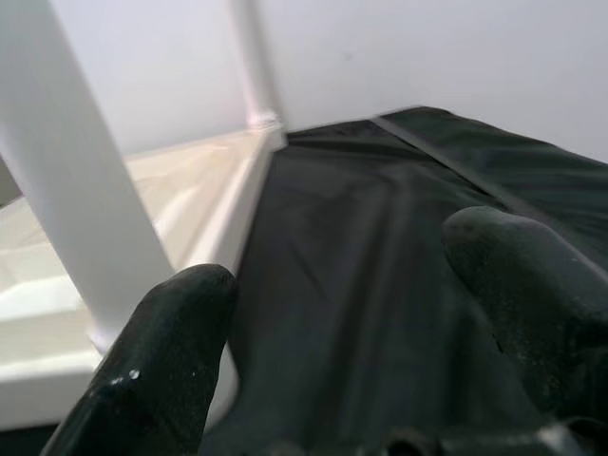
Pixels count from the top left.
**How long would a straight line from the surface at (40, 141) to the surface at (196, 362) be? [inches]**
3.3

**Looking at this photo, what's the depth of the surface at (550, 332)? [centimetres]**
6.3

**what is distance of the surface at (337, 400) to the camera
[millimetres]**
182

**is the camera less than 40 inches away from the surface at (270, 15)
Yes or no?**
Yes

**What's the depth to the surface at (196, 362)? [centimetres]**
7.5

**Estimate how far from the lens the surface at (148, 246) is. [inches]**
5.7

